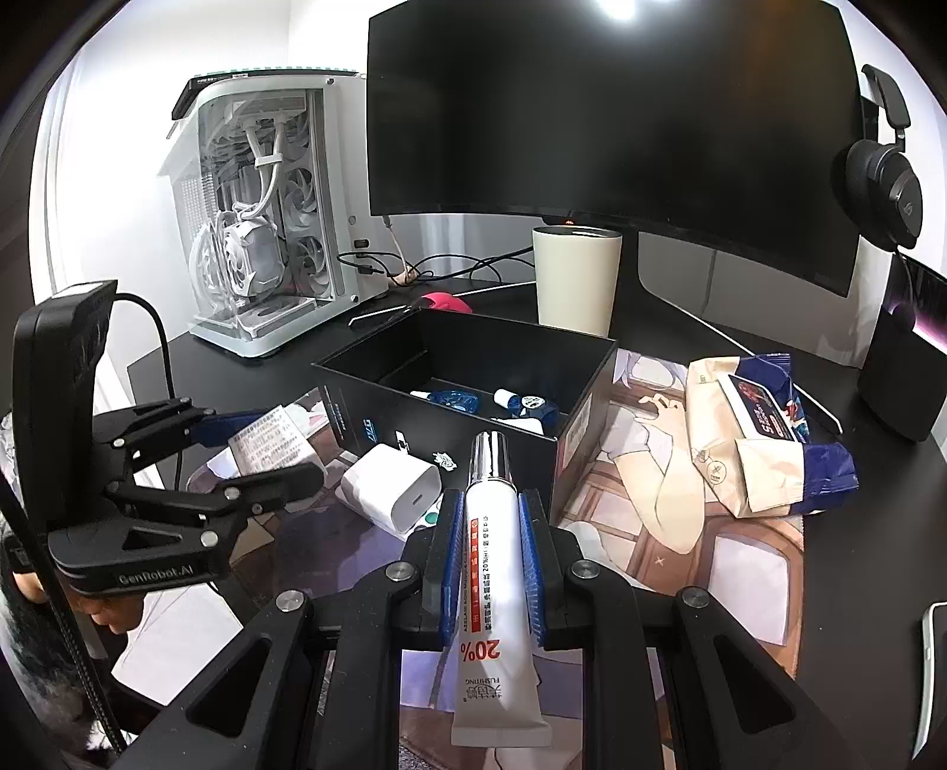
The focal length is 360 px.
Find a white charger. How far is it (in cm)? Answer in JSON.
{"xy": [393, 488], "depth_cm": 18.5}
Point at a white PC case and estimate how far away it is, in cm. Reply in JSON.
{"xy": [266, 225], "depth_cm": 40.2}
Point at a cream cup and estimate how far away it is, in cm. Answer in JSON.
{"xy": [577, 278], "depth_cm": 29.5}
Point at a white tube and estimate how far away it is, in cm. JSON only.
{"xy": [494, 533], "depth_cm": 10.3}
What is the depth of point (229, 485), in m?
0.12
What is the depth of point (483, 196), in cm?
37.3
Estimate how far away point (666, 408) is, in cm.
28.8
